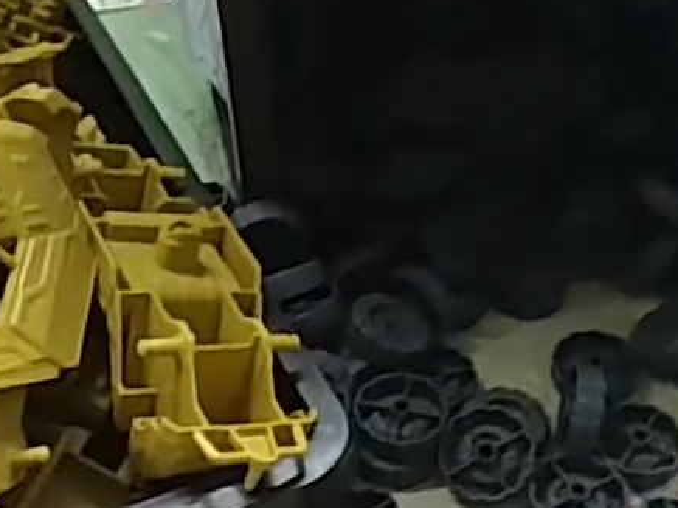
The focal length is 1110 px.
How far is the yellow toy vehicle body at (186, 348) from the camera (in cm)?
37.9
